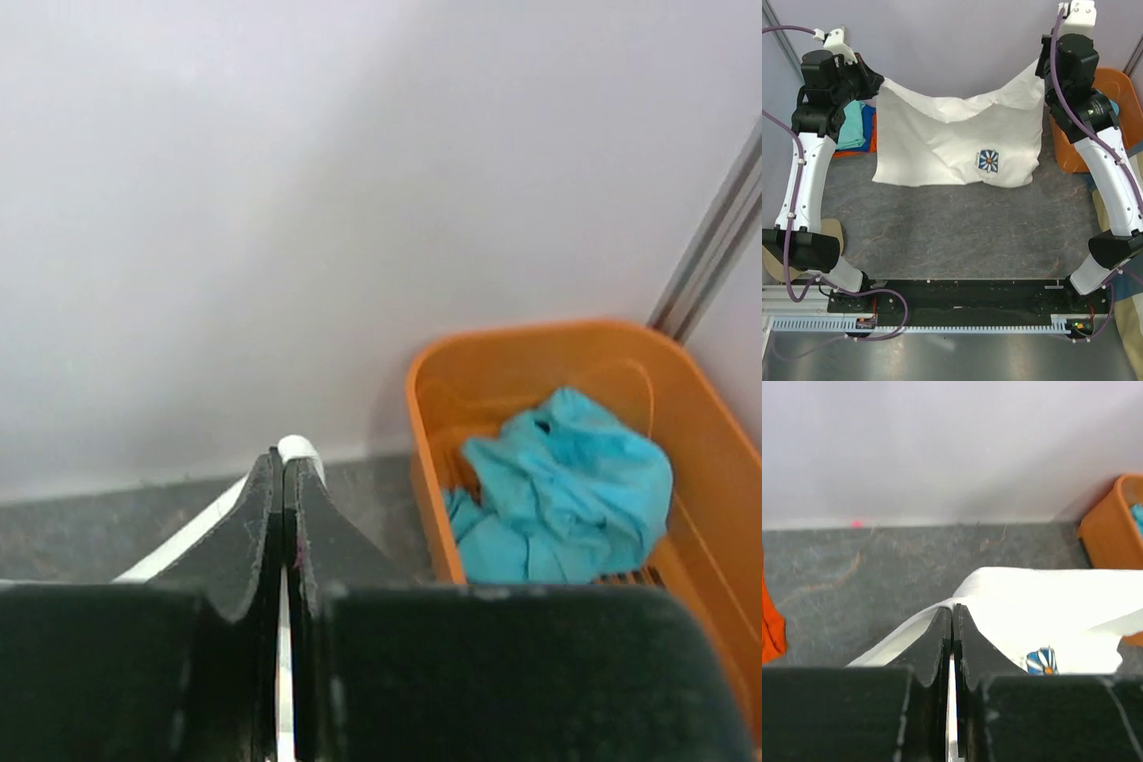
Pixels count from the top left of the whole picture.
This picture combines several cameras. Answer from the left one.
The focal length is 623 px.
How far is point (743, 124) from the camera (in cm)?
47.2
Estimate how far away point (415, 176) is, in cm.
47.2
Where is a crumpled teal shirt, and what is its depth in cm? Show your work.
Position in the image: (567, 485)
Endpoints: (479, 485), (672, 485)
Size in pixels = 672 - 479 = 193 px
Real size ≈ 17.5 cm
Distance from the camera = focal length × real size / size in pixels = 623 × 17.5 / 193 = 56.5 cm
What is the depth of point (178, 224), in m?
0.48
